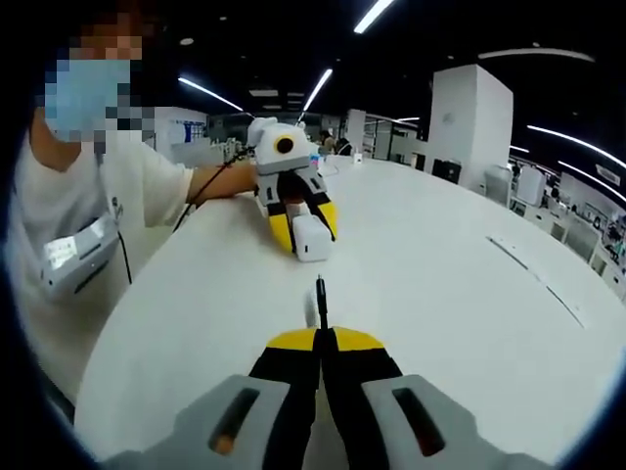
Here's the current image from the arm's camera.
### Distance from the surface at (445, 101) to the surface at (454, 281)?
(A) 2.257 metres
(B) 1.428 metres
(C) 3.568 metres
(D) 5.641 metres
C

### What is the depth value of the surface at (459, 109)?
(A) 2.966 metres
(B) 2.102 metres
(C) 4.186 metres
B

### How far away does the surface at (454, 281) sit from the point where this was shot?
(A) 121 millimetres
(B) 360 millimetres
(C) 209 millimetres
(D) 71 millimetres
C

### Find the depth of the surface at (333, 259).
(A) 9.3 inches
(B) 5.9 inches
A

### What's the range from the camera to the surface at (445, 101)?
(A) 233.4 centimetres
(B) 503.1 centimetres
A

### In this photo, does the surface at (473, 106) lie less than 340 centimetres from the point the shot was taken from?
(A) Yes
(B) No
A

